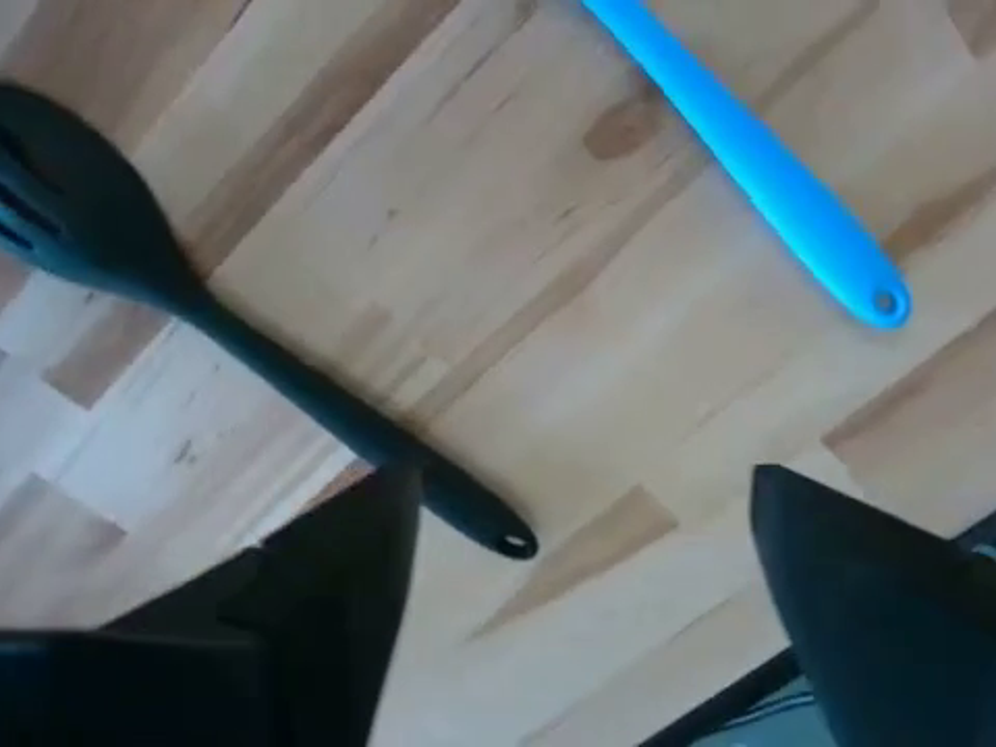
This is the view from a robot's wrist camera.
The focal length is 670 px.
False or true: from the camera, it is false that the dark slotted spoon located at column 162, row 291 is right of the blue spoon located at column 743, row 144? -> true
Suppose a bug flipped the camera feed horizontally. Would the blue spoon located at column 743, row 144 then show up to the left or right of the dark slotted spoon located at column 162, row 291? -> left
